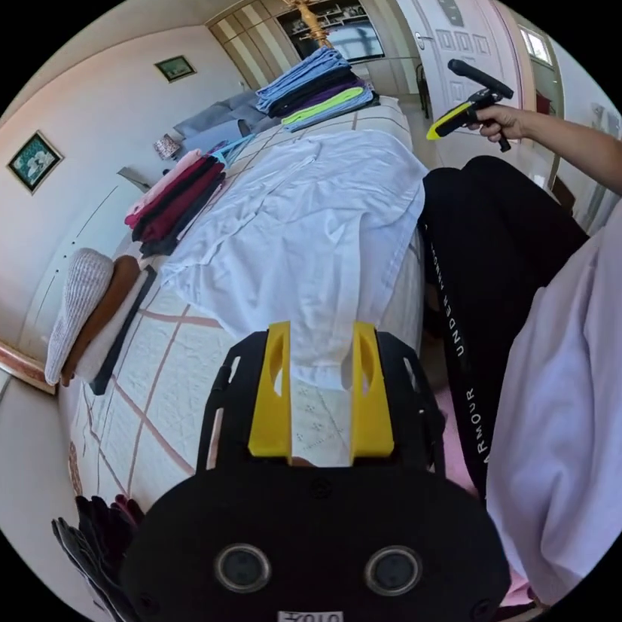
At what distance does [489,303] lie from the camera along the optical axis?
20.9 centimetres

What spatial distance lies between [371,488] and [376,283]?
21.3 cm

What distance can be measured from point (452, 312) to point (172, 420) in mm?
424

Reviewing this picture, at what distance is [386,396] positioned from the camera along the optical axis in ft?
0.245

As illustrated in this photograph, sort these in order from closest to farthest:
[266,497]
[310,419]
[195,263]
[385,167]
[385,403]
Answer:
[266,497]
[385,403]
[310,419]
[385,167]
[195,263]

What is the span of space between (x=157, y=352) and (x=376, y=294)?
0.395 m

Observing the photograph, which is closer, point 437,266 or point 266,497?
point 266,497

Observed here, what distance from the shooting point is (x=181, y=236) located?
55.7 cm

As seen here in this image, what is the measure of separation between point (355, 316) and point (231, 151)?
1.305 meters

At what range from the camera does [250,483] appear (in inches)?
1.71

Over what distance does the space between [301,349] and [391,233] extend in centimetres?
19.3

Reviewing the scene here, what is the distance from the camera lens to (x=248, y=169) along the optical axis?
0.646m

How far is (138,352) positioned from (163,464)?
10.42 inches

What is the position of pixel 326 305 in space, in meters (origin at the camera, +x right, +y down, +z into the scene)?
(0.017, -0.006, 0.228)

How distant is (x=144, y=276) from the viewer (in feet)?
1.569

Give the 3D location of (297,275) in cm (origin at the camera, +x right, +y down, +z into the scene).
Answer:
(-1.7, -4.4, 26.3)

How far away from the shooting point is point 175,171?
49.0 cm

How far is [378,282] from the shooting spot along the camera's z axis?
23.2cm

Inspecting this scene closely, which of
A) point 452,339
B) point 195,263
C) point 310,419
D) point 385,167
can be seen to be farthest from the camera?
point 195,263

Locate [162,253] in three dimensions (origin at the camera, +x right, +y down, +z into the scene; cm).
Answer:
(-46.2, -18.7, 55.3)

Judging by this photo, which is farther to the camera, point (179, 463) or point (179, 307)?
point (179, 307)

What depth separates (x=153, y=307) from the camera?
426mm

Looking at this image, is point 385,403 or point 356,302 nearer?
point 385,403
